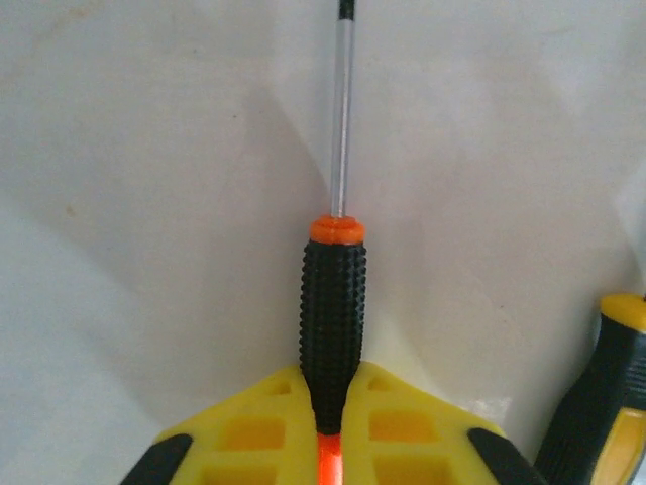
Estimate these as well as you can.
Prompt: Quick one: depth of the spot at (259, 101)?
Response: 0.076 m

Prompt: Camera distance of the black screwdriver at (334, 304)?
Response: 0.078 m

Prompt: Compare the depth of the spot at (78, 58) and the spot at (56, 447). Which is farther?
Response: The spot at (56, 447)

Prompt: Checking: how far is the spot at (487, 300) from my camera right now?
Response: 0.088 m

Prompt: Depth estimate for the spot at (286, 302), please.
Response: 0.087 m

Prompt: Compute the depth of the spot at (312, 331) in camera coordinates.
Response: 0.080 m

